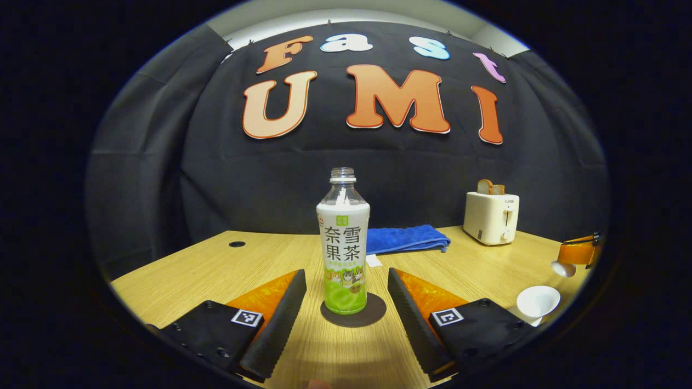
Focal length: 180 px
### What's the z-distance of the toaster near [491, 217] from the camera?
28.2 cm

### Tell me the distance between the table near [214, 266] and the matt dark coaster near [372, 313].
29.3 cm

### Compare the matt dark coaster near [372, 313] with the table near [214, 266]: which one is closer to the camera?
The matt dark coaster

### Report the depth value at the folded towel near [406, 239].
33.9 cm

### Quick one: pixel [410, 93] nearer the lens than pixel [341, 215]? Write 1 for yes and 0 for no.
0

### What distance is there between the folded towel near [406, 239] and the toaster near [491, 217]?
20.5 cm

### What distance is there between pixel [389, 193] and pixel [290, 310]?
37.4 cm

### What's the distance from my viewpoint to pixel [389, 193]?
42.3 cm

